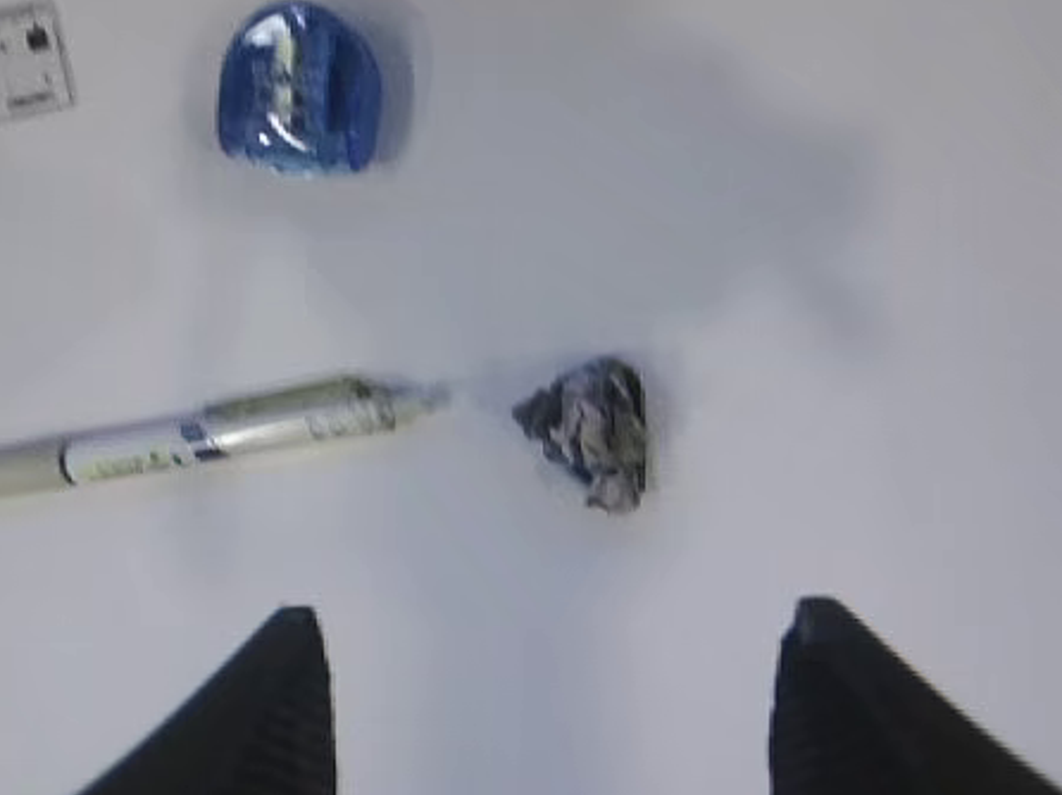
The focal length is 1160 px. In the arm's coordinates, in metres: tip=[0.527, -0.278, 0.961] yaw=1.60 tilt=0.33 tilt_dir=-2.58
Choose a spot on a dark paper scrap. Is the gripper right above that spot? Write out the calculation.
Dark paper scrap: at (589, 427)
Spot straight below the gripper: (645, 408)
Gap right in the picture ≈ -0.012 m
Gap up in the picture ≈ -0.003 m
Picture right, in the arm's axes = (cos(yaw), sin(yaw)) = (cos(1.60), sin(1.60)) = (-0.029, 1.000)
Picture up, in the arm's axes = (-sin(yaw), cos(yaw)) = (-1.000, -0.029)
Move = gap right × picture right + gap up × picture up = -0.012 × (-0.029, 1.000) + (-0.003) × (-1.000, -0.029) = (0.003, -0.012) m
Target = tip + move = (0.527, -0.278) + (0.003, -0.012) = (0.530, -0.290) m
Distance to move = √(0.003² + (-0.012)²) = 0.012 m
Lined up (within 0.02 m)? 0.012 < 0.02, so yes
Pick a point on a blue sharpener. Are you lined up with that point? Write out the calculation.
Blue sharpener: at (296, 89)
Spot straight below the gripper: (645, 408)
Gap right in the picture ≈ -0.083 m
Gap up in the picture ≈ 0.073 m
Picture right, in the arm's axes = (cos(yaw), sin(yaw)) = (cos(1.60), sin(1.60)) = (-0.029, 1.000)
Picture up, in the arm's axes = (-sin(yaw), cos(yaw)) = (-1.000, -0.029)
Move = gap right × picture right + gap up × picture up = -0.083 × (-0.029, 1.000) + 0.073 × (-1.000, -0.029) = (-0.071, -0.085) m
Target = tip + move = (0.527, -0.278) + (-0.071, -0.085) = (0.456, -0.363) m
Distance to move = √((-0.071)² + (-0.085)²) = 0.111 m
Lined up (within 0.02 m)? 0.111 ≥ 0.02, so no
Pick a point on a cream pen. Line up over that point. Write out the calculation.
Cream pen: at (167, 443)
Spot straight below the gripper: (645, 408)
Gap right in the picture ≈ -0.119 m
Gap up in the picture ≈ -0.012 m
Picture right, in the arm's axes = (cos(yaw), sin(yaw)) = (cos(1.60), sin(1.60)) = (-0.029, 1.000)
Picture up, in the arm's axes = (-sin(yaw), cos(yaw)) = (-1.000, -0.029)
Move = gap right × picture right + gap up × picture up = -0.119 × (-0.029, 1.000) + (-0.012) × (-1.000, -0.029) = (0.015, -0.119) m
Target = tip + move = (0.527, -0.278) + (0.015, -0.119) = (0.542, -0.397) m
Distance to move = √(0.015² + (-0.119)²) = 0.120 m
Lined up to begin with (within 0.02 m)? 0.120 ≥ 0.02, so no
